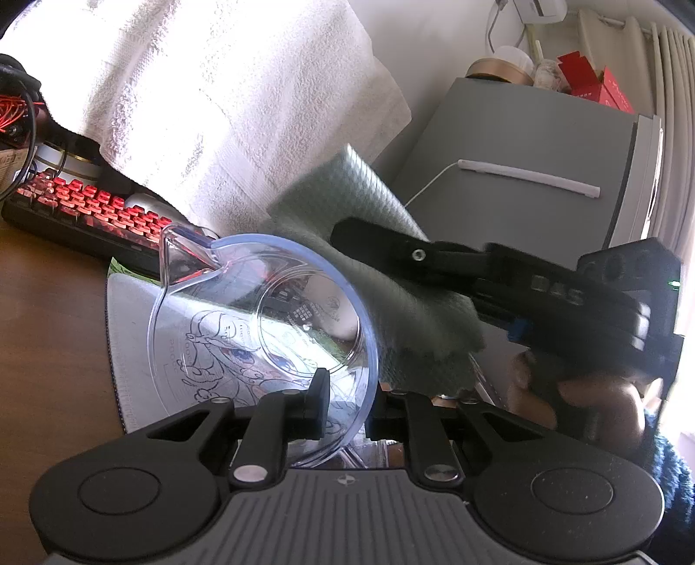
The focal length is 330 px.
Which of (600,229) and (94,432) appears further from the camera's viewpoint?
(600,229)

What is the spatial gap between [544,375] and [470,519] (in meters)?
0.121

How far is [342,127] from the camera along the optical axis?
46.2 centimetres

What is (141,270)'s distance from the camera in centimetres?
22.9

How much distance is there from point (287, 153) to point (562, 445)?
471 millimetres

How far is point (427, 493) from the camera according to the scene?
53 mm

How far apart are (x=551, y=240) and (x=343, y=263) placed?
48.0 centimetres

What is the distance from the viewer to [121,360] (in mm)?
123

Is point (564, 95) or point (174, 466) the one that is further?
point (564, 95)

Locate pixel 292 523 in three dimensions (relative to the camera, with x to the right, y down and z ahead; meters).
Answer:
(-0.010, 0.038, 0.045)

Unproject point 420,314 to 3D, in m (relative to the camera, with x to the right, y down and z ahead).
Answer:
(0.030, 0.005, 0.133)

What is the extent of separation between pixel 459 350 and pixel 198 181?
14.04 inches

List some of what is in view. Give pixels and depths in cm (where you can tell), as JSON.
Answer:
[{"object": "grey cloth", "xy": [382, 277], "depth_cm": 13.4}, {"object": "worktop", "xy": [47, 295]}, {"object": "clear container", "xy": [261, 317]}]

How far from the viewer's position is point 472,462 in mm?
73

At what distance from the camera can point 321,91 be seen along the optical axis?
1.320 ft

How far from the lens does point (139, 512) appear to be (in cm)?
4.0

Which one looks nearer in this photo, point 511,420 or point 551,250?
point 511,420

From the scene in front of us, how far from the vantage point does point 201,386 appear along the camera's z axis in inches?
5.36
